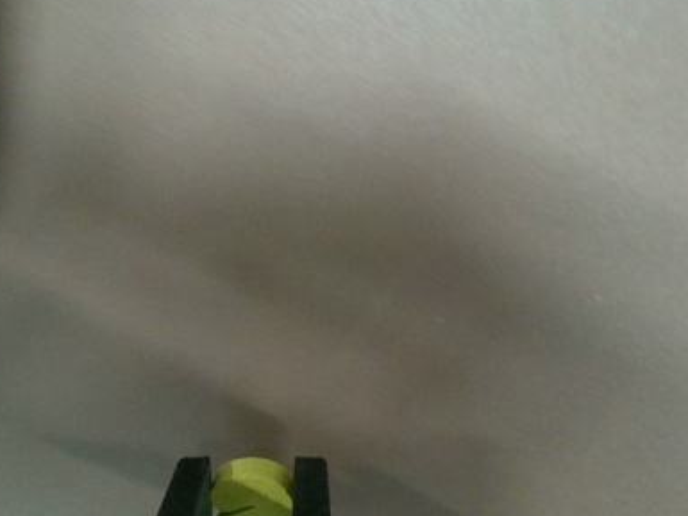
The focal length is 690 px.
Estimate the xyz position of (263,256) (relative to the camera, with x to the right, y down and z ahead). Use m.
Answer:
(-0.018, 0.000, 0.154)

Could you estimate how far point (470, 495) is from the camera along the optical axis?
16.9 cm

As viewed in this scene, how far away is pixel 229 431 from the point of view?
0.545 ft

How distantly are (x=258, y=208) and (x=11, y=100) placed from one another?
0.059 metres

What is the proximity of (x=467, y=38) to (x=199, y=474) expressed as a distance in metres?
0.109

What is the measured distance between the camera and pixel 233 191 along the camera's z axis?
0.494 ft

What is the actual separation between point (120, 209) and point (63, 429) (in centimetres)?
5.8

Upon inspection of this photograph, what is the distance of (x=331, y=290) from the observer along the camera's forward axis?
0.512ft

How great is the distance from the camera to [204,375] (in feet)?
0.532

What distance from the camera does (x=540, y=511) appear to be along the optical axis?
16.9cm

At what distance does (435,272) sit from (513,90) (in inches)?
1.65

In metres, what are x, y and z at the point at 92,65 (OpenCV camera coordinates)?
(-0.054, -0.041, 0.143)

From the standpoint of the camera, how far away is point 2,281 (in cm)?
15.7

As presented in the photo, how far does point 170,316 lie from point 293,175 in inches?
1.73

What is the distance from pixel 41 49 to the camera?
142mm

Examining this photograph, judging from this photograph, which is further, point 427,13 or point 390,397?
point 390,397

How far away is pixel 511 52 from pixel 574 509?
107 mm

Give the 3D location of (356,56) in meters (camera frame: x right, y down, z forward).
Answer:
(0.002, -0.042, 0.143)

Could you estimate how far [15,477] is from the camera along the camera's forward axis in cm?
17.1

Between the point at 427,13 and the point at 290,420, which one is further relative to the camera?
the point at 290,420
